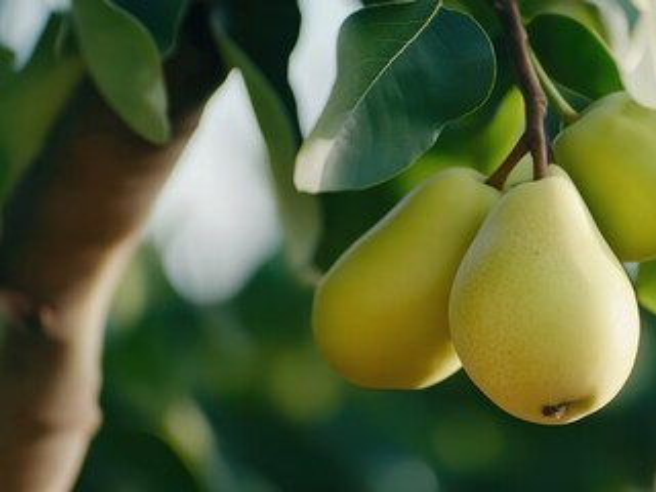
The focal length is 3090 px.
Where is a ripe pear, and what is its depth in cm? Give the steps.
Location: (544, 306)
Edges: (529, 183), (558, 423)
Apparent size = sqrt((558 - 529)^2 + (423 - 183)^2) = 242 px
True size: about 8.7 cm
Depth = focal length * true size / apparent size = 3090 * 8.7 / 242 = 111.1 cm
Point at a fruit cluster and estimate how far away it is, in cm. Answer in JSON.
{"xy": [527, 265], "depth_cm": 111.6}
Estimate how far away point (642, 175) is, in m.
1.185
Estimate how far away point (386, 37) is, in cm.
119.4
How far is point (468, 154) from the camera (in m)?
1.373
